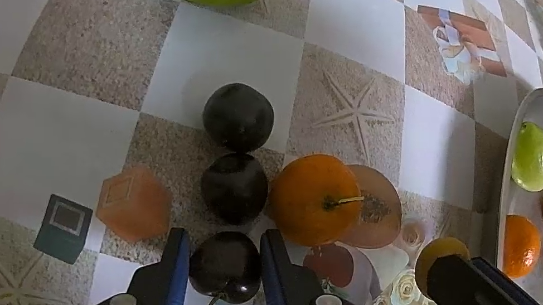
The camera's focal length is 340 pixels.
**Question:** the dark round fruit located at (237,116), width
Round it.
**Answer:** I'd put it at 0.03 meters.

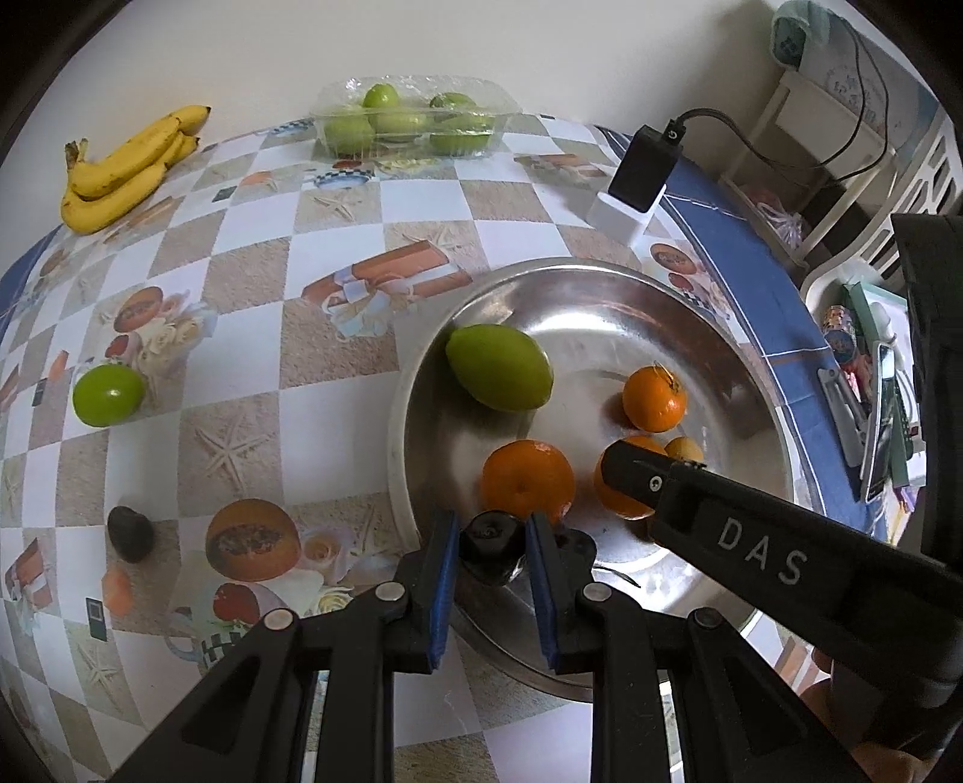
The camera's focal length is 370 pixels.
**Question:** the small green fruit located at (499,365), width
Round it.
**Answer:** I'd put it at 0.05 meters.

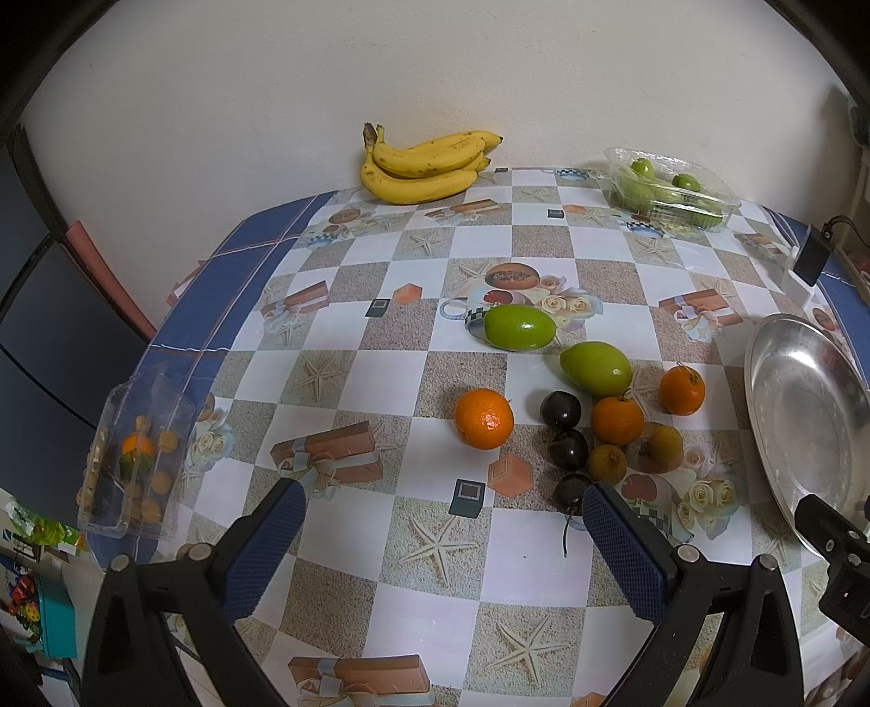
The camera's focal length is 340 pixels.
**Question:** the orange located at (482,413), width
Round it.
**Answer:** I'd put it at 0.04 meters.

